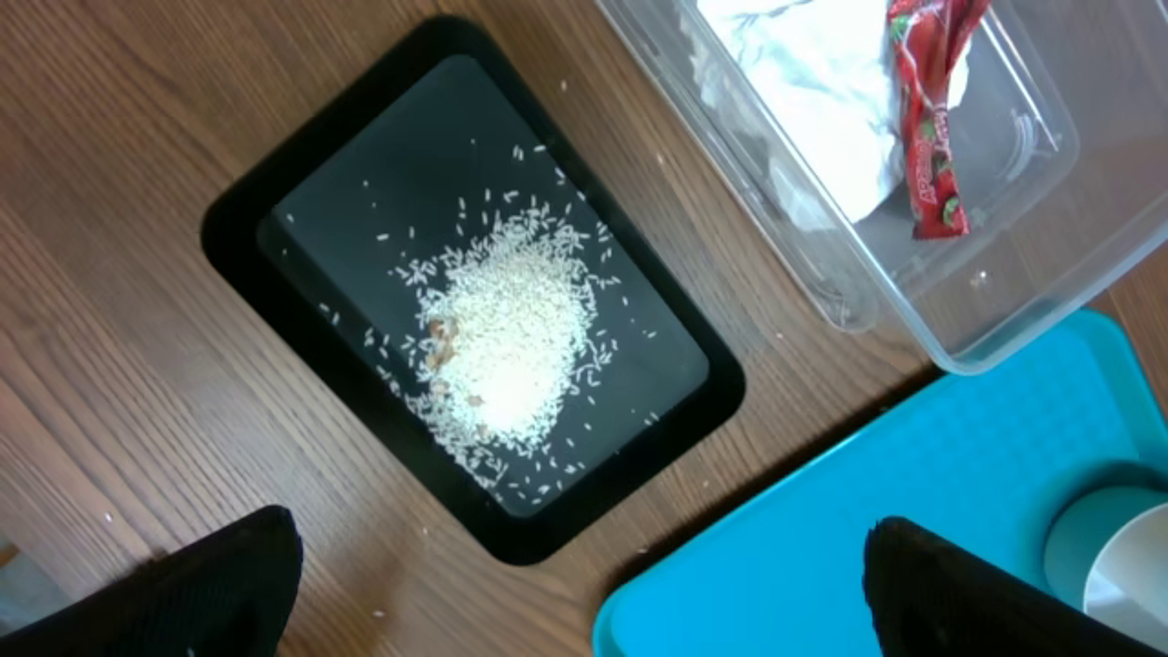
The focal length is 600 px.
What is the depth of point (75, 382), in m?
0.355
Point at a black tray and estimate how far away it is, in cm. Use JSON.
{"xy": [371, 174], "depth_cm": 34.3}
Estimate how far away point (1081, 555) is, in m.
0.393
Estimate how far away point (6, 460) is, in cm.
36.3
